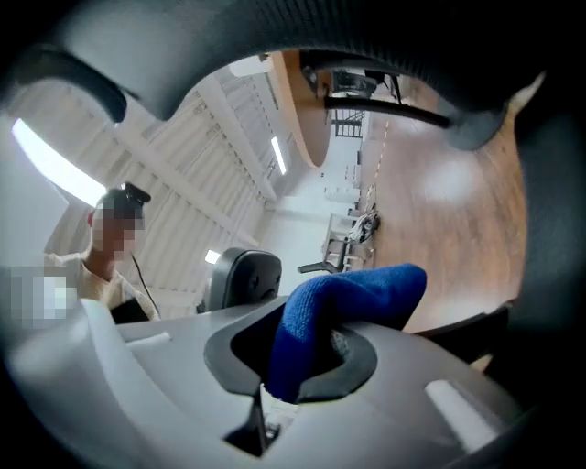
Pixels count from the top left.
Operator: Please tell me the depth of pixel (249, 179) as seen from the camera. I need it in feet. Round it. Reply in plain English.
Robot: The camera is 11 ft from pixel (249, 179).
Operator: How far is pixel (190, 277) from me, looking through this camera (feet)? Round it. Reply in plain English.
Robot: The camera is 7 ft from pixel (190, 277).
Operator: Find the distance between pixel (222, 220) and the camera. I need it in feet. Round it. Reply in plain English.
Robot: Looks like 9 ft.
Operator: Has pixel (211, 260) got more than 4 ft of space between it and the camera?
Robot: yep
Operator: What's the range from the camera to pixel (399, 201) (feet)? Round it. Reply in plain English.
Robot: The depth is 4 ft.
